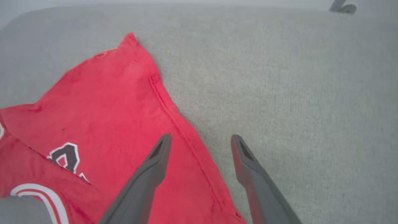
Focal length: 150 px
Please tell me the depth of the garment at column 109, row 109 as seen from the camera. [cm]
I'd say 22.2 cm.

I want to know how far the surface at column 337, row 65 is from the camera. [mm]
It's about 220 mm away.

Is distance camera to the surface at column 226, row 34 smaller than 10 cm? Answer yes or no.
no

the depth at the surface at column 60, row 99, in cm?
Depth: 24.7 cm.

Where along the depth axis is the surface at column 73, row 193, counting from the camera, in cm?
Somewhere near 19.5 cm.

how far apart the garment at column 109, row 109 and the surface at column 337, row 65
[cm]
34.1 cm or so.

